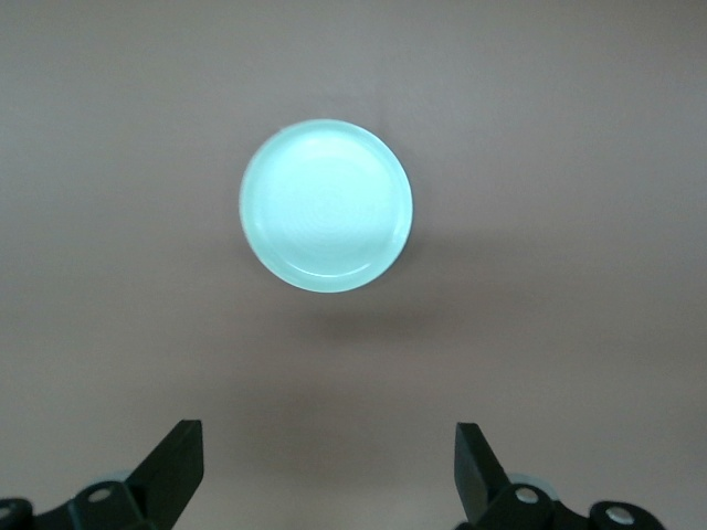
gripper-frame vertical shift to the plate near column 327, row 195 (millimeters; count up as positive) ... 116
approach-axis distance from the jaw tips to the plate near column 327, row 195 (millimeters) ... 316
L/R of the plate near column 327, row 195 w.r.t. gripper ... left
